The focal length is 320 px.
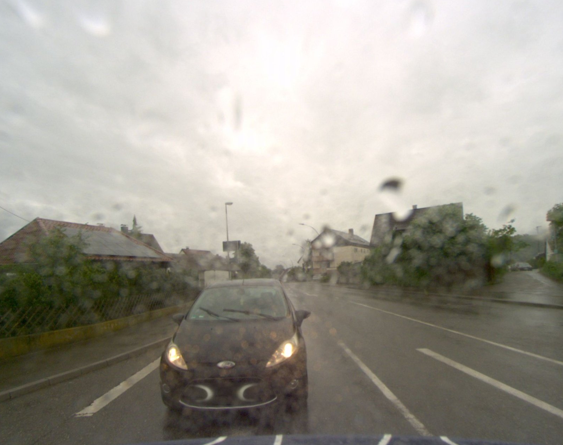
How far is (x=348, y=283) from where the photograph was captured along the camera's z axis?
38016mm

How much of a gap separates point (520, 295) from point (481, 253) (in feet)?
24.1

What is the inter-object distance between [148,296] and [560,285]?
811 inches

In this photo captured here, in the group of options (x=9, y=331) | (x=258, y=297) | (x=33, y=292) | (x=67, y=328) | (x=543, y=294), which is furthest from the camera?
(x=543, y=294)

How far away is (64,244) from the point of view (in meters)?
11.3

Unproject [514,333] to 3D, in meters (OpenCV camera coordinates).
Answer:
(5.84, 2.77, 7.74)

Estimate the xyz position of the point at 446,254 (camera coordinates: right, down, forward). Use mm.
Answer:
(10516, 2081, 20491)

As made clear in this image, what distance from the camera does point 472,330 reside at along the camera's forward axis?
321 inches

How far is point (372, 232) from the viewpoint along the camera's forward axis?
40916mm

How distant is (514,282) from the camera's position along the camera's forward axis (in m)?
20.5

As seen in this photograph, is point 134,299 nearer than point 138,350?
No

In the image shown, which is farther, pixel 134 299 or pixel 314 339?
pixel 134 299

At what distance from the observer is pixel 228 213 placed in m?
28.8

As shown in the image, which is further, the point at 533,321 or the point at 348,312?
the point at 348,312

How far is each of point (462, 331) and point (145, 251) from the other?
17948 millimetres

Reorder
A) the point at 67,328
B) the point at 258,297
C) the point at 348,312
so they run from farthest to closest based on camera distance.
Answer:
the point at 348,312, the point at 67,328, the point at 258,297

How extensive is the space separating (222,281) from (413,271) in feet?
71.7

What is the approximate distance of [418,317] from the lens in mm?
10509

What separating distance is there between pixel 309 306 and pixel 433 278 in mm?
10870

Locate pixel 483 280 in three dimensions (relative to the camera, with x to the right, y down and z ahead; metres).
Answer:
(13.04, 3.82, 20.42)

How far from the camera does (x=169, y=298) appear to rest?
1191cm

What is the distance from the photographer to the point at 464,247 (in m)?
19.7

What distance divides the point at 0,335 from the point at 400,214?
41.3 metres
